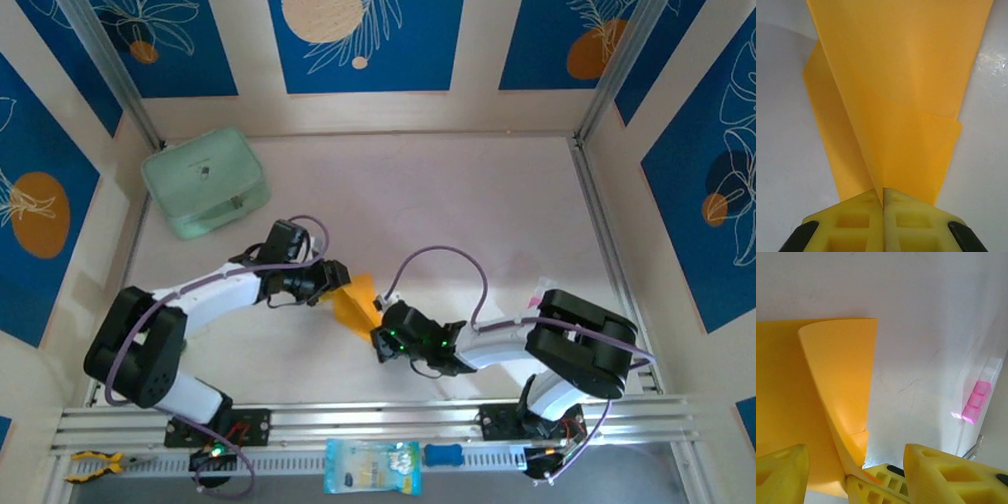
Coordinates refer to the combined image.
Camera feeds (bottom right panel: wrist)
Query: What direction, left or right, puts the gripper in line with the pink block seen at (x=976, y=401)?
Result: right
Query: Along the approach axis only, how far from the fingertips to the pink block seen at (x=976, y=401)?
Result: 27.7 cm
